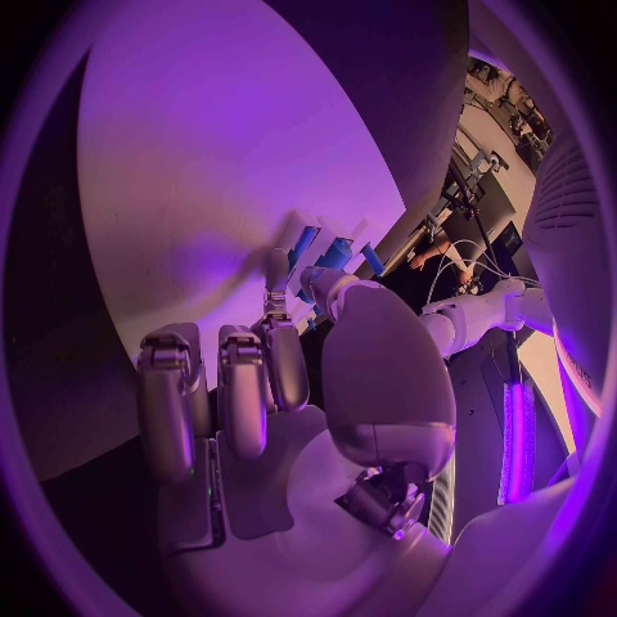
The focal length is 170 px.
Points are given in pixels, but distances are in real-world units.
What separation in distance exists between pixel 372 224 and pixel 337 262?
0.375ft

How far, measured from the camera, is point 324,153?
0.293 feet

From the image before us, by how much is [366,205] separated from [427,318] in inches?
11.91

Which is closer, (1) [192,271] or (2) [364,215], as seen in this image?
(1) [192,271]

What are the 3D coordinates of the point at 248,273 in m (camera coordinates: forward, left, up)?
(0.130, 0.043, 0.022)

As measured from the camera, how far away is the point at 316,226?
118 millimetres

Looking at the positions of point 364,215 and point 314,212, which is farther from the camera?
point 364,215

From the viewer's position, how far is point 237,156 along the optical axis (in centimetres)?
6.1

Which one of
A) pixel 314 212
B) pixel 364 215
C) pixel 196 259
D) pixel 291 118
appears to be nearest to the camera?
pixel 291 118

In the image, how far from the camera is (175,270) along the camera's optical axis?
8.0 centimetres

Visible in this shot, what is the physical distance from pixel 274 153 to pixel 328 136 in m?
0.04

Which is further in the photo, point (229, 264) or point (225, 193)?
point (229, 264)

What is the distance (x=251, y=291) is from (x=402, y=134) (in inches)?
7.35

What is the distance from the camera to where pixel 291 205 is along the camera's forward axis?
0.347ft

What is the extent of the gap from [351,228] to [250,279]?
123 millimetres

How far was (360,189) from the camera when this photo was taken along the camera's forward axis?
14.1cm

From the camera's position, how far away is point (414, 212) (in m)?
0.37

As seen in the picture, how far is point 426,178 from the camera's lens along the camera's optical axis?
24.0cm

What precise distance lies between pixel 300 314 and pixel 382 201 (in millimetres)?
194

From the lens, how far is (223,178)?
0.07 meters

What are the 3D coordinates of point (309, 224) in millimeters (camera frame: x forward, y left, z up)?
(112, -4, 46)

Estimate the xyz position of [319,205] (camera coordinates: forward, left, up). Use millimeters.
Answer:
(123, -12, 63)

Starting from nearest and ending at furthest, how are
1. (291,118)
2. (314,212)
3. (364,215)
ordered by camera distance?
(291,118) → (314,212) → (364,215)
